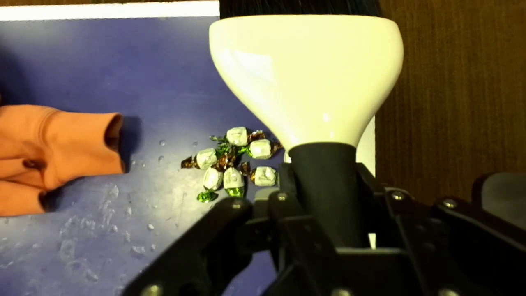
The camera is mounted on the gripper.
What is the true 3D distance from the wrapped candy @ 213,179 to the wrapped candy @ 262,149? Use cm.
6.3 cm
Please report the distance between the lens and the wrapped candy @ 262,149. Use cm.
32.4 cm
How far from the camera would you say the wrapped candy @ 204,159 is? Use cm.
33.0 cm
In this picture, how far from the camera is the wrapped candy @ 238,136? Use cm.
32.8 cm
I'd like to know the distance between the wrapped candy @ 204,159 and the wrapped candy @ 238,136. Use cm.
4.4 cm
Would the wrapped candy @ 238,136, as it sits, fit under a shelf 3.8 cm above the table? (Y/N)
Y
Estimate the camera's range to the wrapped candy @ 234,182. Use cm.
32.6 cm
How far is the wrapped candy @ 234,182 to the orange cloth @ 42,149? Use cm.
21.3 cm
